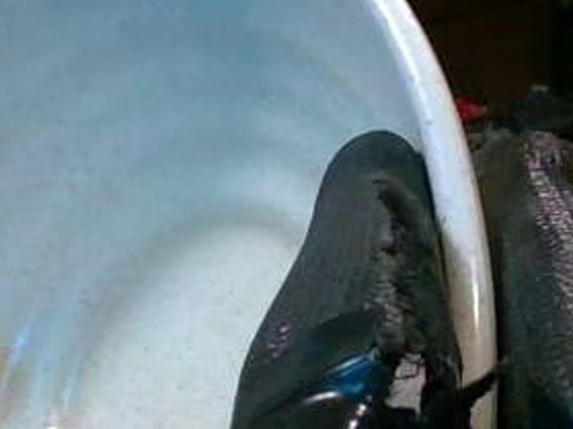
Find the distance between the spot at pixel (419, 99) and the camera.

Around 0.079 m.

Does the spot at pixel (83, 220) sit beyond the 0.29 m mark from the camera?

No.

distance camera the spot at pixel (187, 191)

The camera is 0.150 m from the spot at pixel (187, 191).

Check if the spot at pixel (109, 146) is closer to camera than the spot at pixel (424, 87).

No.

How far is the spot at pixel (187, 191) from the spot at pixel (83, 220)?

Looks like 0.026 m.

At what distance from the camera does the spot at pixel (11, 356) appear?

0.168 m, roughly.

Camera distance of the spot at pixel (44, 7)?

The spot at pixel (44, 7) sits about 0.150 m away.

